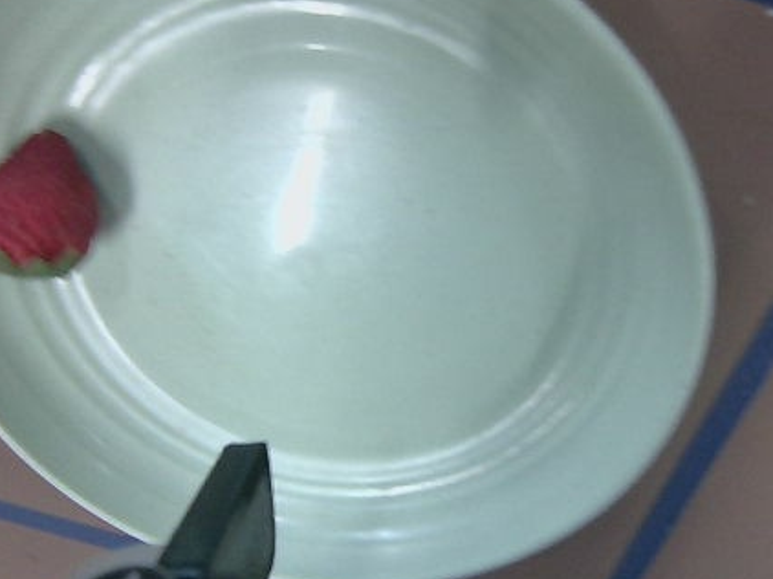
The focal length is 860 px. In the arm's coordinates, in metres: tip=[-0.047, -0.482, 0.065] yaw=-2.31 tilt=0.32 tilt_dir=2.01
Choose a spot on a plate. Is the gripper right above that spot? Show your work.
Plate: at (403, 246)
Where the gripper would land: (547, 279)
Error right in the image ~ -0.036 m
Error up in the image ~ 0.008 m
Image right, in the arm's axes = (cos(yaw), sin(yaw)) = (cos(-2.31), sin(-2.31)) = (-0.674, -0.739)
Image up, in the arm's axes = (-sin(yaw), cos(yaw)) = (0.739, -0.674)
Move = error right * image right + error up * image up = -0.036 * (-0.674, -0.739) + 0.008 * (0.739, -0.674) = (0.030, 0.021) m
Goal = tip + move = (-0.047, -0.482) + (0.030, 0.021) = (-0.017, -0.461) m
Length of the move = sqrt(0.030**2 + 0.021**2) = 0.037 m
Lined up (within 0.02 m)? 0.037 >= 0.02, so no
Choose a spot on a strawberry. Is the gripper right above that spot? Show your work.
Strawberry: at (30, 218)
Where the gripper would land: (547, 279)
Error right in the image ~ -0.117 m
Error up in the image ~ 0.025 m
Image right, in the arm's axes = (cos(yaw), sin(yaw)) = (cos(-2.31), sin(-2.31)) = (-0.674, -0.739)
Image up, in the arm's axes = (-sin(yaw), cos(yaw)) = (0.739, -0.674)
Move = error right * image right + error up * image up = -0.117 * (-0.674, -0.739) + 0.025 * (0.739, -0.674) = (0.097, 0.070) m
Goal = tip + move = (-0.047, -0.482) + (0.097, 0.070) = (0.050, -0.412) m
Length of the move = sqrt(0.097**2 + 0.070**2) = 0.120 m
Lined up (within 0.02 m)? 0.120 >= 0.02, so no
